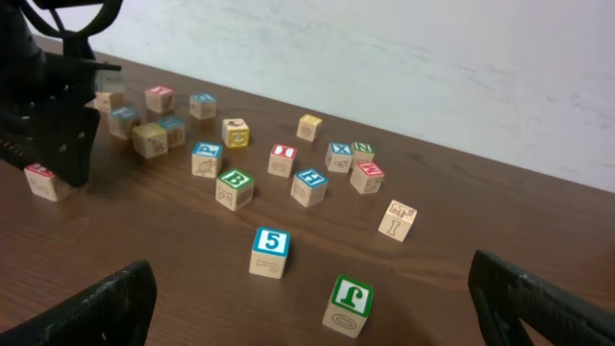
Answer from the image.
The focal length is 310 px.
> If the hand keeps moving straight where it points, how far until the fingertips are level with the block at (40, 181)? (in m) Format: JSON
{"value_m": 0.187}
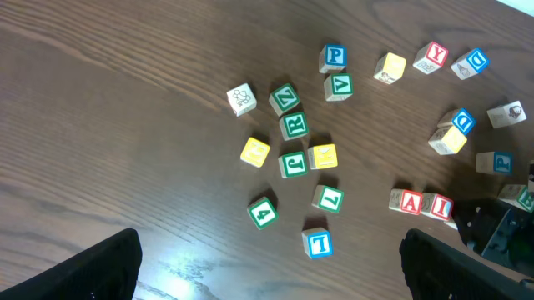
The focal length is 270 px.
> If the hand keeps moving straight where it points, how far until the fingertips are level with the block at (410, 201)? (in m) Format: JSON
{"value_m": 0.229}
